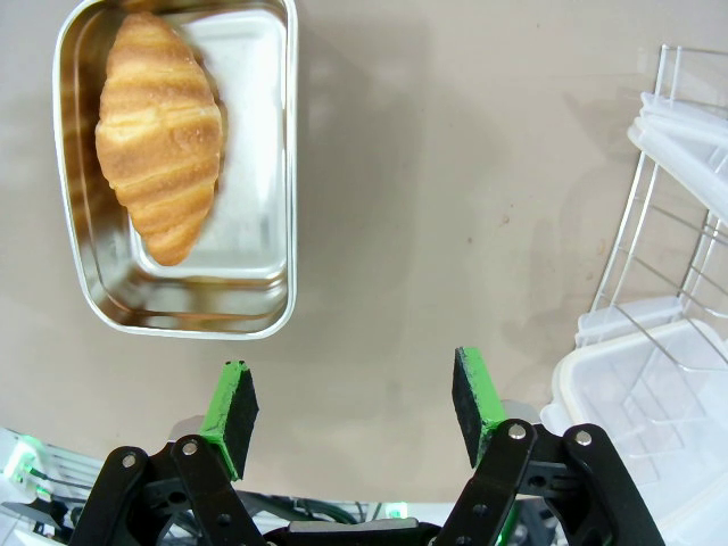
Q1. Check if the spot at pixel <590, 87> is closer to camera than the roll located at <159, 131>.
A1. nope

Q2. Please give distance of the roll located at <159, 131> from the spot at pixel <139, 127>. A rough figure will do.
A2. 1 cm

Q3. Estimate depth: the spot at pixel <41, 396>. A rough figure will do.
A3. 31 cm

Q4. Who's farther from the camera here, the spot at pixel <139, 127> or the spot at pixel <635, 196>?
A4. the spot at pixel <635, 196>

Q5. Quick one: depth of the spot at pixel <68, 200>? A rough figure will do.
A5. 18 cm

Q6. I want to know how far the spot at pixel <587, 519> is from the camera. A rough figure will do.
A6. 8 cm

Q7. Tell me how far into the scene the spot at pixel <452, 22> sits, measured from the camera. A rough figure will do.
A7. 20 cm

